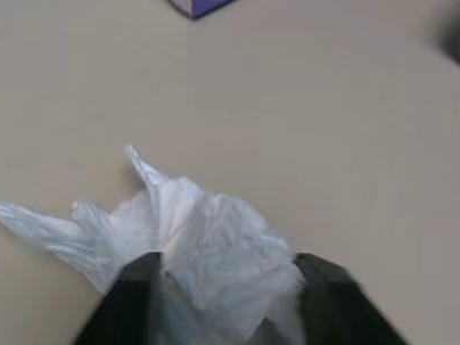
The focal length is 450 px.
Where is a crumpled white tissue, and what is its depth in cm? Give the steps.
Location: (192, 246)
Endpoints: (94, 287), (179, 177)
Apparent size = sqrt((179 - 94)**2 + (287 - 177)**2) = 139 px
Physical size ~ 4.2 cm
Distance from the camera = focal length * physical size / apparent size = 450 * 4.2 / 139 = 13.6 cm
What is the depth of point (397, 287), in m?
0.14
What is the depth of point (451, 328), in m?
0.13
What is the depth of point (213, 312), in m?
0.11
